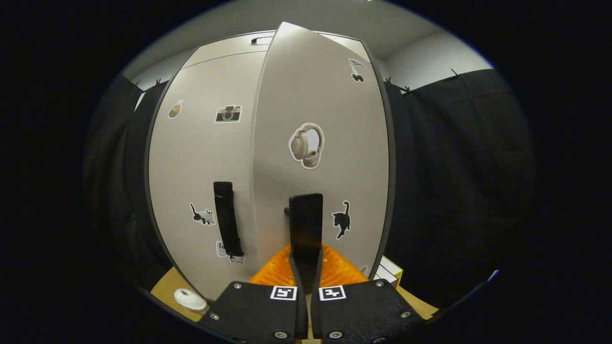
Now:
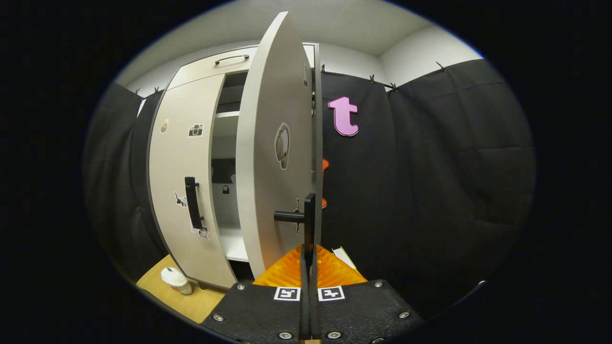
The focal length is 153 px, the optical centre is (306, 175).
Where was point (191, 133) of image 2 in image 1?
[221, 117]
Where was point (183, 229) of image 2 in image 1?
[206, 250]
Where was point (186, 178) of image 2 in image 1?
[217, 184]
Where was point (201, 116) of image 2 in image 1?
[237, 96]
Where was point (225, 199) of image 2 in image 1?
hidden
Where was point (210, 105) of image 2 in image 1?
[250, 83]
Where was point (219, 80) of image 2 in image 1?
[260, 57]
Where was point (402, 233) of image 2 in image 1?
[415, 236]
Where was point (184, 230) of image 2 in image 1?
[207, 252]
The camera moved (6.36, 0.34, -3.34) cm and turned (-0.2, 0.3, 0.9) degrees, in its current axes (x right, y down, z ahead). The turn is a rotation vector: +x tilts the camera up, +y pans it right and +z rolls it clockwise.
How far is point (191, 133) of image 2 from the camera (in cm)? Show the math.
Match in image 1: (221, 117)
Lens distortion: too large to triangulate
Depth by eye: about 13.4 cm
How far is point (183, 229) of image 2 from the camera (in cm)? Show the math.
Match in image 1: (206, 250)
Lens distortion: too large to triangulate
Depth by eye: about 13.7 cm
